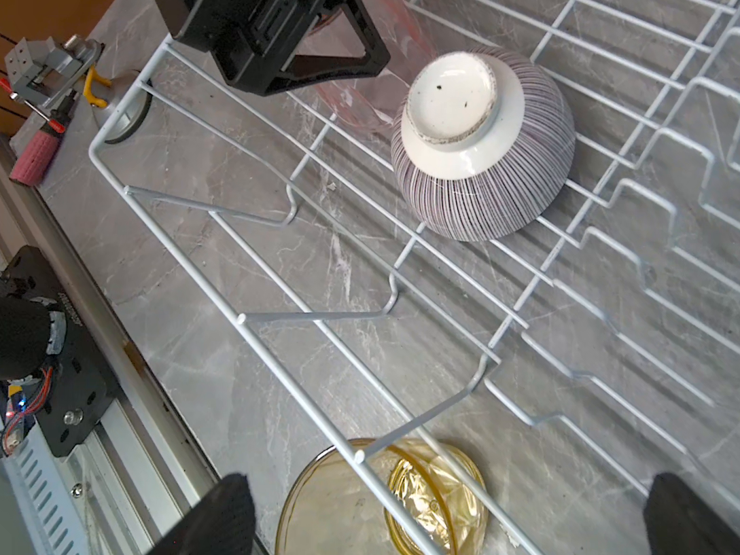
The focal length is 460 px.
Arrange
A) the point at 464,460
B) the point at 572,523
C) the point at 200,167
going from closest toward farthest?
1. the point at 572,523
2. the point at 464,460
3. the point at 200,167

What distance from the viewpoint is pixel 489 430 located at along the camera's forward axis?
0.269 meters

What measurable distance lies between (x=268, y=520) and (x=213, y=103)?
1.071 feet

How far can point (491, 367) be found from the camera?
275mm

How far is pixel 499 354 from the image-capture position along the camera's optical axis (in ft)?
0.896

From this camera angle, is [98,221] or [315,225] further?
[98,221]

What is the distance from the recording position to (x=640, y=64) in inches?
10.06

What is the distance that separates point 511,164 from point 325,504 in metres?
0.183

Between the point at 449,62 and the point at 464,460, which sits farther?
the point at 464,460

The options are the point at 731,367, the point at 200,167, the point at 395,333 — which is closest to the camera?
the point at 731,367

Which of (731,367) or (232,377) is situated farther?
(232,377)

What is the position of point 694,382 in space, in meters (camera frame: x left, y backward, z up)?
(-0.171, -0.218, -0.052)

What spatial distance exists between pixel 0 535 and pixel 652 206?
553 millimetres

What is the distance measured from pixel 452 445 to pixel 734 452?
0.489 ft

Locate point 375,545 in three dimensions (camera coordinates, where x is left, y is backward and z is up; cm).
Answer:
(-0.6, -28.1, -14.3)

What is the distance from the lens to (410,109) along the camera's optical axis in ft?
0.768

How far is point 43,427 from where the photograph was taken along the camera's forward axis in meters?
0.446

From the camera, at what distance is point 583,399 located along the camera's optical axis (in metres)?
0.245

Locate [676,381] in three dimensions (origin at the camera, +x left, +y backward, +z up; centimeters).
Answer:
(-16.3, -22.3, -5.3)

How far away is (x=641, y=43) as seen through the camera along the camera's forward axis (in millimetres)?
257

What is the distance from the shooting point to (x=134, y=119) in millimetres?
483

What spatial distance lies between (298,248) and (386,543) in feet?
0.637

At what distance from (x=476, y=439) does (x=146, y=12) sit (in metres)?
0.529
